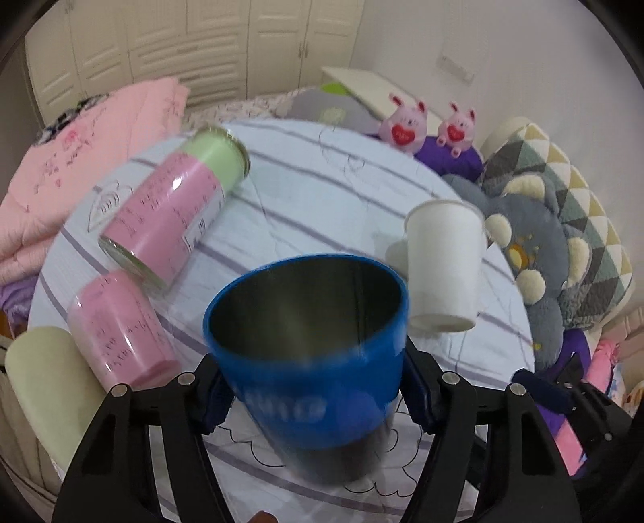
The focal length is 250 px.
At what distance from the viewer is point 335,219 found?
22.4cm

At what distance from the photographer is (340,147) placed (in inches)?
11.13

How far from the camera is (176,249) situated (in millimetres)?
146

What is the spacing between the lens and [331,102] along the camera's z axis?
92.0 cm

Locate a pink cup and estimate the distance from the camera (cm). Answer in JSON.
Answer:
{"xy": [117, 326], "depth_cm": 10.0}

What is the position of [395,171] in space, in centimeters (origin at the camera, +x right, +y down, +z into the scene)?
(9.6, -11.3, 27.6)

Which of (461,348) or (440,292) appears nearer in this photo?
(440,292)

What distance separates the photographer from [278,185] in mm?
236

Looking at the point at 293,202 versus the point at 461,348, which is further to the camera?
the point at 293,202

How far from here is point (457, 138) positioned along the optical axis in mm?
580

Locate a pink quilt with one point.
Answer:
[81, 161]

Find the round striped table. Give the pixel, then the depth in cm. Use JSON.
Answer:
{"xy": [306, 201], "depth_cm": 23.0}

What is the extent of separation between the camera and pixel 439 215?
0.16 m

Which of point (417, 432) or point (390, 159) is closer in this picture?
point (417, 432)

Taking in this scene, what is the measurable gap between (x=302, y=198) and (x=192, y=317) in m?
0.14

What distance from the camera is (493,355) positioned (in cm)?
17.5

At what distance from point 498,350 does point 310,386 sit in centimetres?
22.1

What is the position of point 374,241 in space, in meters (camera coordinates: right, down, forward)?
(0.052, -0.021, 0.218)

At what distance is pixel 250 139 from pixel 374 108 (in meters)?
0.91

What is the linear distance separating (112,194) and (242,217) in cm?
16.9

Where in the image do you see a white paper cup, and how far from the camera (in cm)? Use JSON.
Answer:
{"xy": [443, 270], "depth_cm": 15.1}
